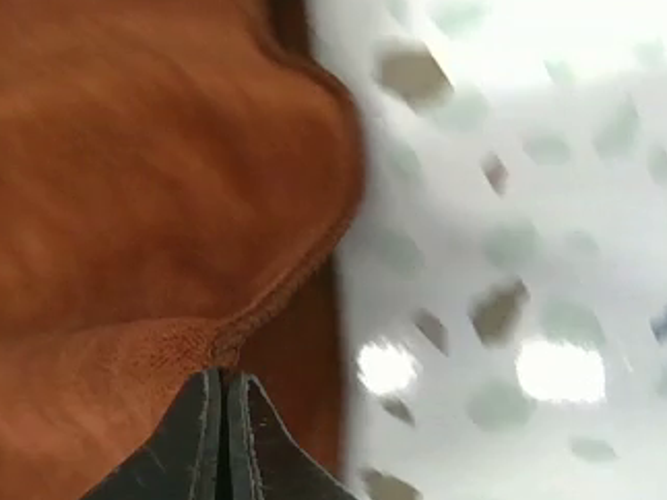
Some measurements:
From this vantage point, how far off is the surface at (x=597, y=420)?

232 mm

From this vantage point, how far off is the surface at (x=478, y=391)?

242 mm

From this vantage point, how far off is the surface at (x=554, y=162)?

224 mm

